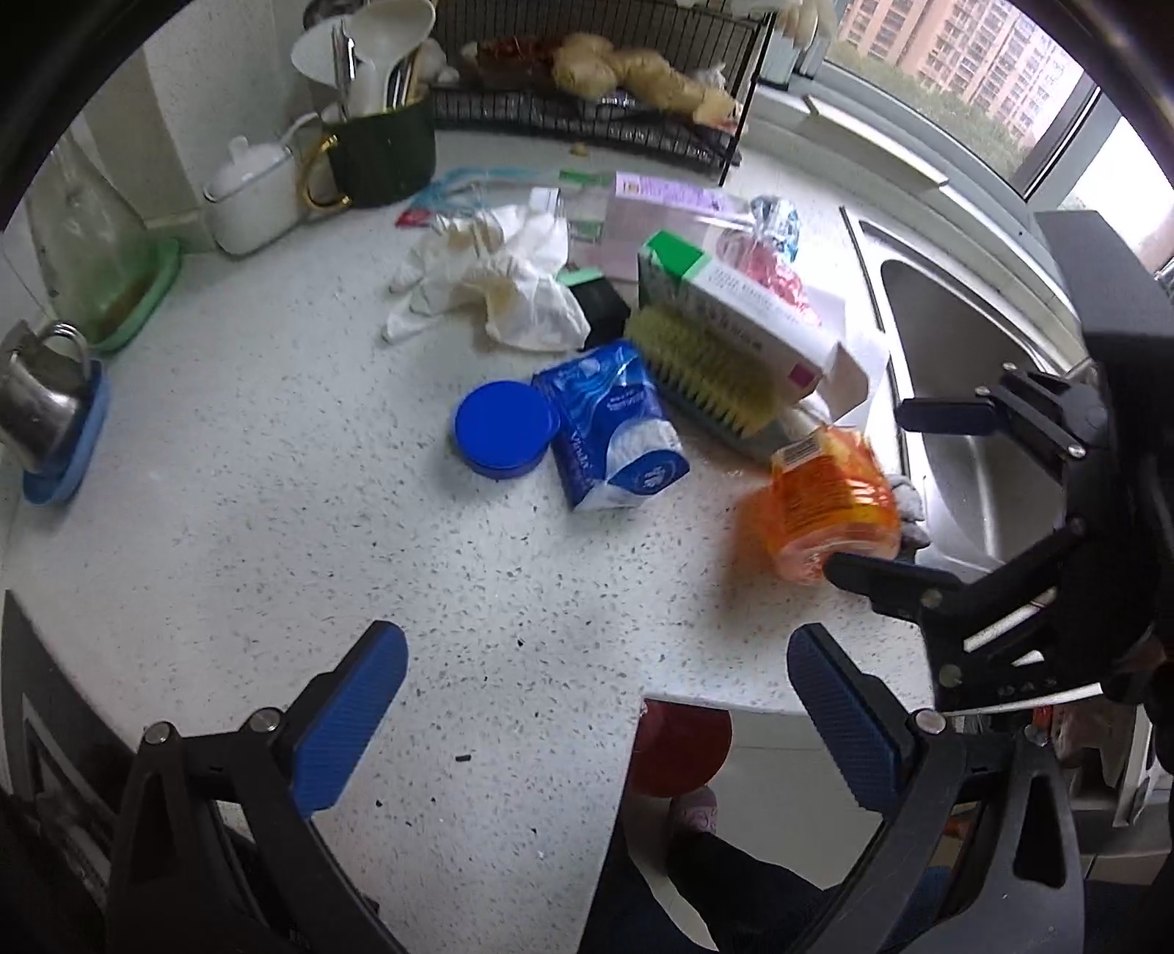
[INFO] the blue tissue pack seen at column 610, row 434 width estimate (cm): 5.3
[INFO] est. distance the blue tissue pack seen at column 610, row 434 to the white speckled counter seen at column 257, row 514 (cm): 17.0
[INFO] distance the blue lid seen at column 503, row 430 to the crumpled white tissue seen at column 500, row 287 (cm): 6.6
